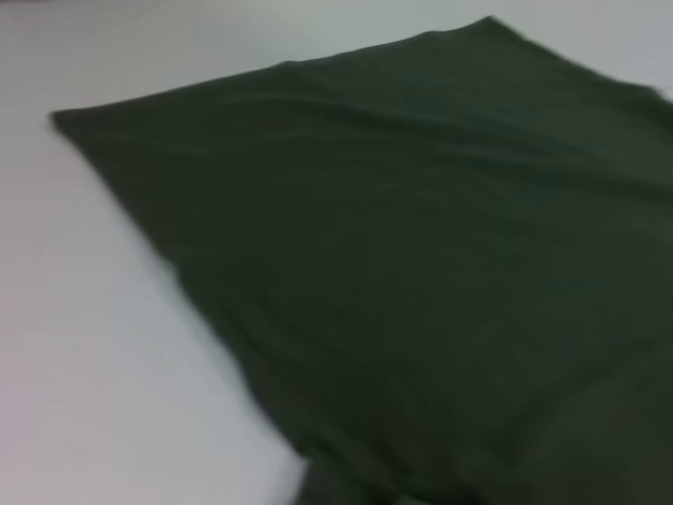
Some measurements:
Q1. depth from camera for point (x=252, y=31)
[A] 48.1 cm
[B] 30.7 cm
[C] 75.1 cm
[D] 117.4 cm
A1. [C]

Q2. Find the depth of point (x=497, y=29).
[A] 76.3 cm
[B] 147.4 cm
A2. [A]

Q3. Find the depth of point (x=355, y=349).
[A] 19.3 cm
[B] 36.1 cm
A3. [B]

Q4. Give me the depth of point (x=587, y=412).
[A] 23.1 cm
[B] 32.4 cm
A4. [B]

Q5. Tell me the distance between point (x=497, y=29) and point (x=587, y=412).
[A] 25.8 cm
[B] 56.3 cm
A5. [B]

